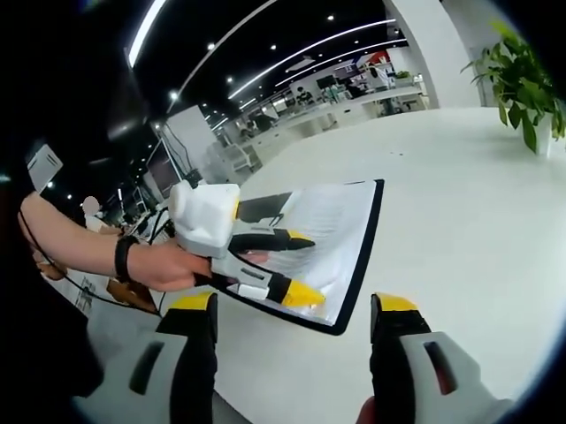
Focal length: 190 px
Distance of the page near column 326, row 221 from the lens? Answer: roughly 32.9 centimetres
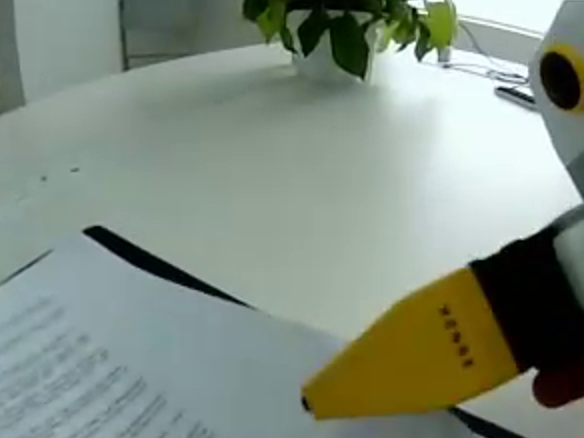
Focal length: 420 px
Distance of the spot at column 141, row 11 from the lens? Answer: roughly 291.7 centimetres
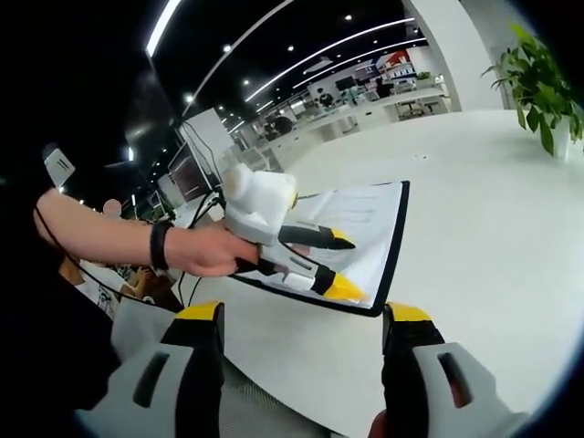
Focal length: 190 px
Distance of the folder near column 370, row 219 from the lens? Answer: roughly 33.8 centimetres
